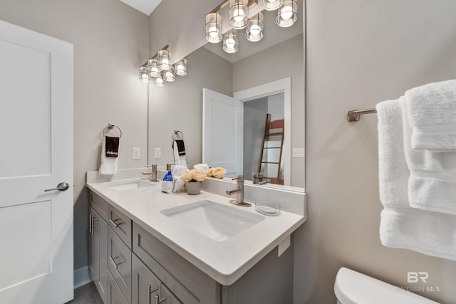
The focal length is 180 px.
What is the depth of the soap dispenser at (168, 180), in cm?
130.5
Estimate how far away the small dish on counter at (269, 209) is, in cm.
86.7
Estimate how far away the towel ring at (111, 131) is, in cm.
173.8
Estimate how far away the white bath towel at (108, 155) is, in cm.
165.7
